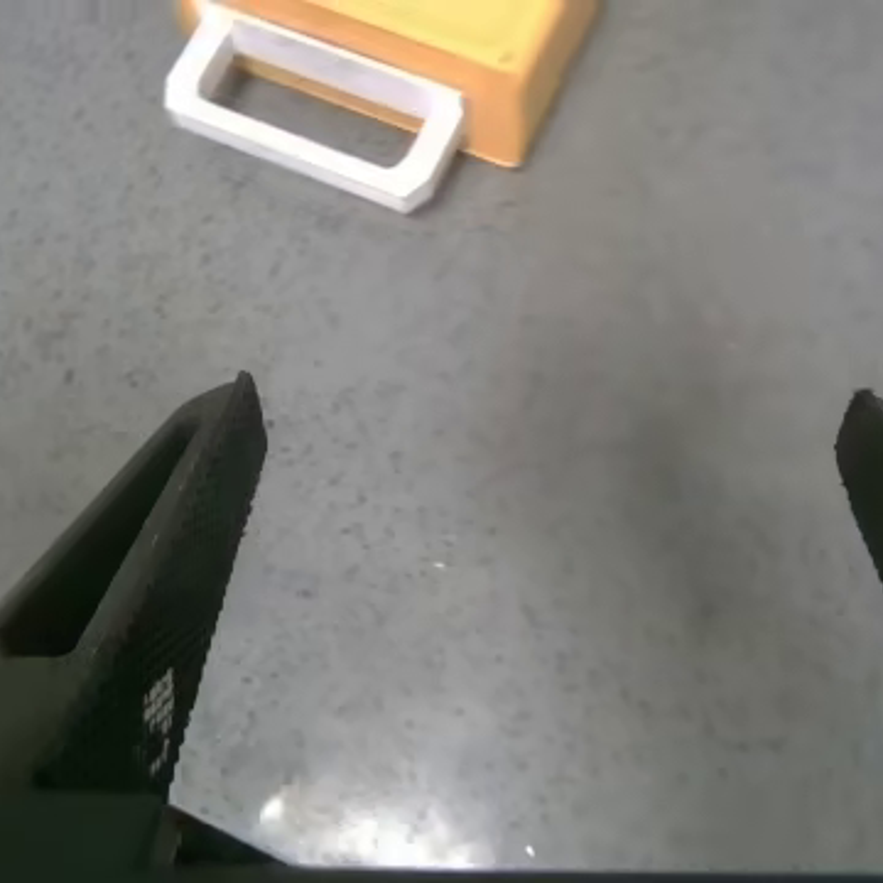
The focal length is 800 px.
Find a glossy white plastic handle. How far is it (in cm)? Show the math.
Location: (231, 35)
Opposite edges: (292, 168), (337, 48)
Apparent size = √((337 − 292)² + (168 − 48)²) = 128 px
Actual size ≈ 6.2 cm
Distance = focal length × actual size ÷ apparent size = 800 × 6.2 ÷ 128 = 38.8 cm
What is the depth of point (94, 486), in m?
0.393
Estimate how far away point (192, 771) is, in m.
0.359
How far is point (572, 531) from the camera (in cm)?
38.1
